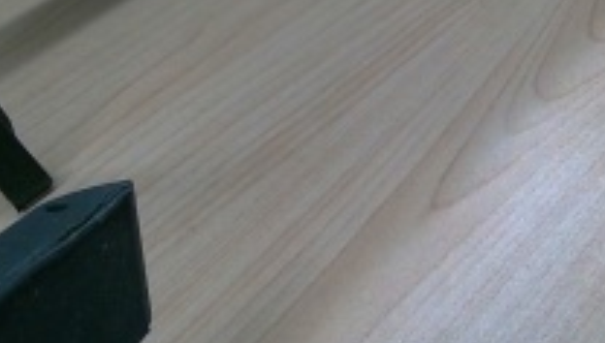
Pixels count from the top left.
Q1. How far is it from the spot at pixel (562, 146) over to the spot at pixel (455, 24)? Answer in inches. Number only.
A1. 2.6

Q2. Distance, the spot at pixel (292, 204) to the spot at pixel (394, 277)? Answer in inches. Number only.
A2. 1.5

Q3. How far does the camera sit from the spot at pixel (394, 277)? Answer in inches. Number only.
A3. 5.6

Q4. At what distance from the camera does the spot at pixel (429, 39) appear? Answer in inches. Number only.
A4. 7.8

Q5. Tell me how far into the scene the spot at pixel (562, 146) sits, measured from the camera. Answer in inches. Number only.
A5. 6.0

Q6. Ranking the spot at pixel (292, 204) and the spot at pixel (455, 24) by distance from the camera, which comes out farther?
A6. spot at pixel (455, 24)

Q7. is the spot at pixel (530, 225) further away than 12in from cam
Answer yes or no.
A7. No.

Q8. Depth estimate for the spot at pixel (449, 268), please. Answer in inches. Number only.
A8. 5.5

